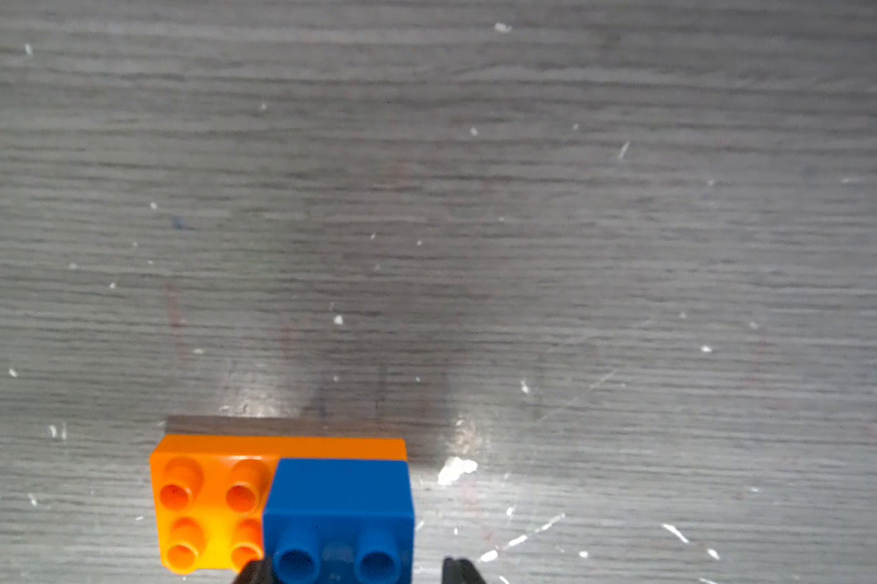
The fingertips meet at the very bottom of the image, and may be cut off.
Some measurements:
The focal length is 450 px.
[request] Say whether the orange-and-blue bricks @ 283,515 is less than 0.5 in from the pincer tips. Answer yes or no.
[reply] no
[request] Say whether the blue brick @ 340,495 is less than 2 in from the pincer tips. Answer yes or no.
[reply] yes
